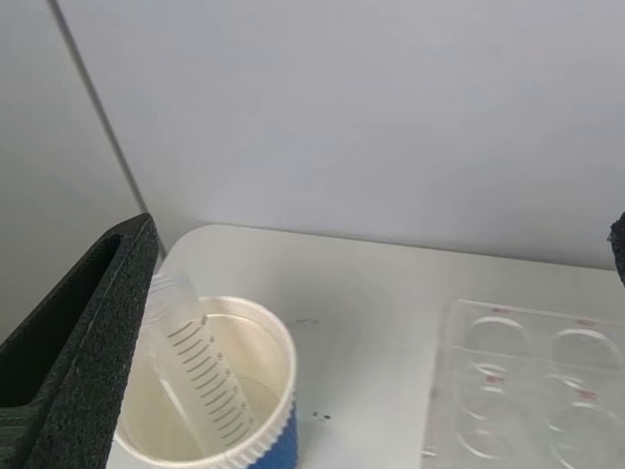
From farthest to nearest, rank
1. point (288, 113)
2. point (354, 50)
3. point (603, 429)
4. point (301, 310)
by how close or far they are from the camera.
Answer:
point (301, 310) > point (288, 113) > point (354, 50) > point (603, 429)

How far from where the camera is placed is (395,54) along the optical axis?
0.983 feet

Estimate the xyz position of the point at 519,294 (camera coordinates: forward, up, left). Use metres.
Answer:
(0.364, -0.038, -0.133)

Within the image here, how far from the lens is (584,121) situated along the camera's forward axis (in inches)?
11.77

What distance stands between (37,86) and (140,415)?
0.825 ft

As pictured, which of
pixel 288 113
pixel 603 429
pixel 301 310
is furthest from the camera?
pixel 301 310

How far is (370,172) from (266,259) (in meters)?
0.101

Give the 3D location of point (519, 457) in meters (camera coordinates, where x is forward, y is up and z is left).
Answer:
(0.262, -0.104, -0.097)

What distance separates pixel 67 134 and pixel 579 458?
38.0 cm

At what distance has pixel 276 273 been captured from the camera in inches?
15.85

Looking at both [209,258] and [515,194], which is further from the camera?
[209,258]

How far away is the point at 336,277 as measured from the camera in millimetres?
396

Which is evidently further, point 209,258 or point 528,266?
point 209,258

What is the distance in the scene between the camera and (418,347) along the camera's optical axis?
34.8cm

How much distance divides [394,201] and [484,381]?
143 mm

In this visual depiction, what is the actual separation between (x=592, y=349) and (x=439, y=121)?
0.145m

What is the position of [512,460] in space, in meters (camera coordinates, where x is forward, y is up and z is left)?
(0.263, -0.106, -0.094)

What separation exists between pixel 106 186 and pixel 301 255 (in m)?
0.163

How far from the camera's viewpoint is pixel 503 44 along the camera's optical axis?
0.921 ft

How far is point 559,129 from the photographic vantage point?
0.308 m

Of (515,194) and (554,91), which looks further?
(515,194)

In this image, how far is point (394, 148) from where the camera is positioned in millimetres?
345

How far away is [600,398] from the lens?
27.2cm
